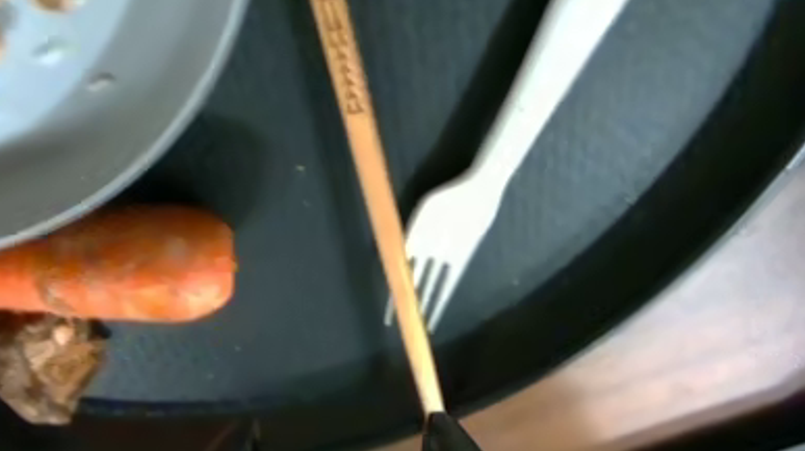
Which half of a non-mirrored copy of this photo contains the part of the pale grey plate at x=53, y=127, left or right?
left
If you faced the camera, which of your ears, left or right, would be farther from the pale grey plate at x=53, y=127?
left
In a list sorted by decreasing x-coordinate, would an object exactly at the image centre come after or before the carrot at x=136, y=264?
before
